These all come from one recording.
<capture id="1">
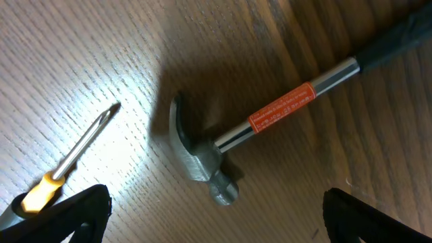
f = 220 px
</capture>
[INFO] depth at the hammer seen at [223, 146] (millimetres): 113
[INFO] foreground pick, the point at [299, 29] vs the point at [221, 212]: point at [299, 29]
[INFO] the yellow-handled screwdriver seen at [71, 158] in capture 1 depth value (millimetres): 120
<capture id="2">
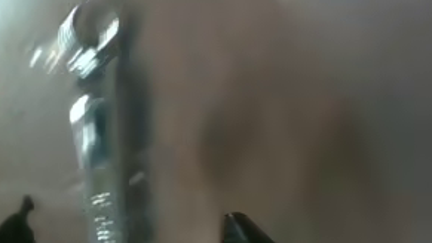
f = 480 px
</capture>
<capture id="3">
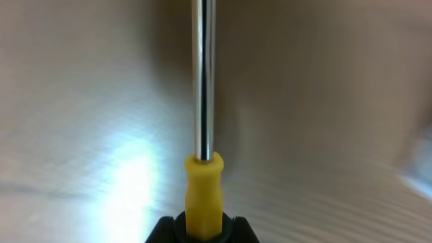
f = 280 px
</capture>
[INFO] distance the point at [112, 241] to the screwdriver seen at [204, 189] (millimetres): 166
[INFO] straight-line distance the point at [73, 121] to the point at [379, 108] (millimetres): 218
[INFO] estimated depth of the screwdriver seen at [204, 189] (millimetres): 76
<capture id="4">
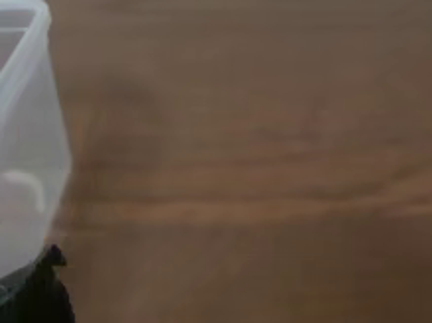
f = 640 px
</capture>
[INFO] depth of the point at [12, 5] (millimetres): 326
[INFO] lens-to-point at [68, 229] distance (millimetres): 353
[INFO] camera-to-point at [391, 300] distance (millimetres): 290
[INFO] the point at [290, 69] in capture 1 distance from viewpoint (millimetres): 114
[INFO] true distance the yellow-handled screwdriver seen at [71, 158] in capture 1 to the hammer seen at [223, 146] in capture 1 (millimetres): 84
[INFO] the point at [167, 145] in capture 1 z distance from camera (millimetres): 125
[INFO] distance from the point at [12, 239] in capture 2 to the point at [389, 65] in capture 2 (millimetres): 121
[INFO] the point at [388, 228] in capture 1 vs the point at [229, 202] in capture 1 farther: point at [229, 202] in capture 1
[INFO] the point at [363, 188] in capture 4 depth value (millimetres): 344
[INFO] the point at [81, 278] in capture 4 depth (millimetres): 329
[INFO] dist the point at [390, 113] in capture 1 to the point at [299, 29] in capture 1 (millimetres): 75
